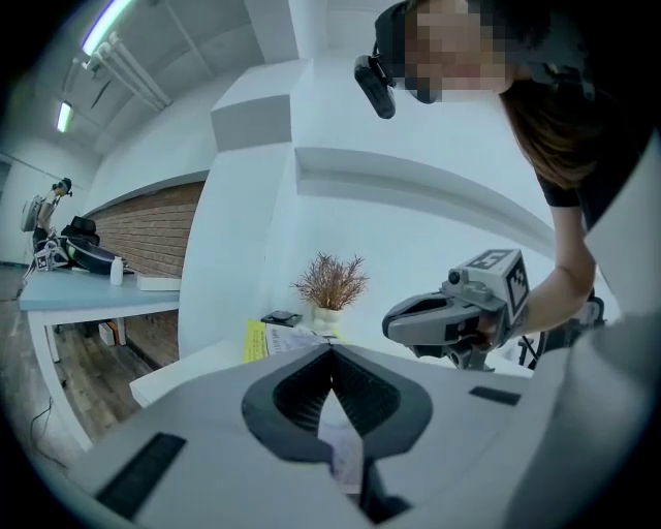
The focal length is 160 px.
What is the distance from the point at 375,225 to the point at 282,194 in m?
0.425

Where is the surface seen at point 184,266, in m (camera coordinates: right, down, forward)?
(-0.637, 0.004, 0.537)

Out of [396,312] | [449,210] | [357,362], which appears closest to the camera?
[357,362]

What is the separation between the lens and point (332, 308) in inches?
19.40

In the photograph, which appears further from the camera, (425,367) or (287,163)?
(287,163)

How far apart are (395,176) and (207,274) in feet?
3.092

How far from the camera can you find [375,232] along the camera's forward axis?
0.686 metres

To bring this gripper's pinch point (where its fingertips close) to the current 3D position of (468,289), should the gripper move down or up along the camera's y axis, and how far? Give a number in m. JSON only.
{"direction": "up", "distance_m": 0.024}

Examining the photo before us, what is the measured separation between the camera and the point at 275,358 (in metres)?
0.081

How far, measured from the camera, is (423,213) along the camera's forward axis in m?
0.682

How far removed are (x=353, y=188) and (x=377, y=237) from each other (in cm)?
26.7

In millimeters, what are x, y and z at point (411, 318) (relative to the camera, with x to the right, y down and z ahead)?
(83, 55, 143)

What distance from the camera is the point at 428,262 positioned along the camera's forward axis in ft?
2.173

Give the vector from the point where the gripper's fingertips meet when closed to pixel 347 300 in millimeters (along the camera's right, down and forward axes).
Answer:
(50, 61, 388)

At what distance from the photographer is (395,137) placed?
556mm

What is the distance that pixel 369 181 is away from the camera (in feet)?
2.322

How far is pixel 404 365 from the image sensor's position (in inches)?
2.71

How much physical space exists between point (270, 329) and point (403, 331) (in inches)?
12.97

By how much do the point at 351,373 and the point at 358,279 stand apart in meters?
0.433

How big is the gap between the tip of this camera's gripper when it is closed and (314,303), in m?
0.424

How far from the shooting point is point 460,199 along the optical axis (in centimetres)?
67.7

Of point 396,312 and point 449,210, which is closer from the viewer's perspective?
point 396,312

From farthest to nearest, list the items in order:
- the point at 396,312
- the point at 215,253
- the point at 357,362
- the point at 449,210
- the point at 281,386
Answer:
the point at 449,210, the point at 215,253, the point at 396,312, the point at 357,362, the point at 281,386

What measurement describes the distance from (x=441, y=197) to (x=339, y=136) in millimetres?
599

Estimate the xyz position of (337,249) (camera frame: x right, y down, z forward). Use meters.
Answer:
(0.034, -0.069, 0.689)

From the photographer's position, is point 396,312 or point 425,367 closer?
point 425,367

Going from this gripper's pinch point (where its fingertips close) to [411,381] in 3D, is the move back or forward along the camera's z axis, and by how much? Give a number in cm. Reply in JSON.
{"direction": "back", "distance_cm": 5.8}
